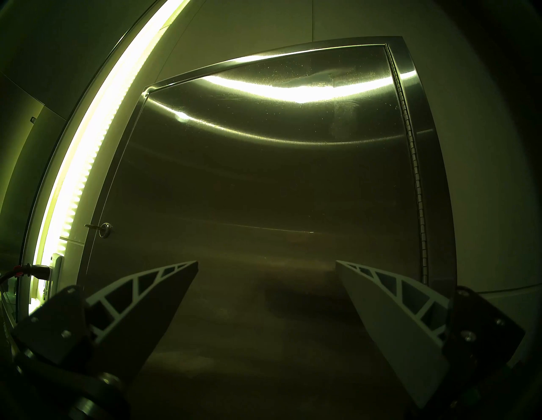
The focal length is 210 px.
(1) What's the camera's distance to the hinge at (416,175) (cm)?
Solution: 16.9 cm.
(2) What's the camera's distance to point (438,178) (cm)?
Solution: 16.1 cm.
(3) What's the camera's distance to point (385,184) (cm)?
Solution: 17.6 cm.
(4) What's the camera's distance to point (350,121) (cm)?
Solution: 20.6 cm.
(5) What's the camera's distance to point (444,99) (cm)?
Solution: 20.5 cm.
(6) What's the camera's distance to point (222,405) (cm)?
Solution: 15.0 cm.
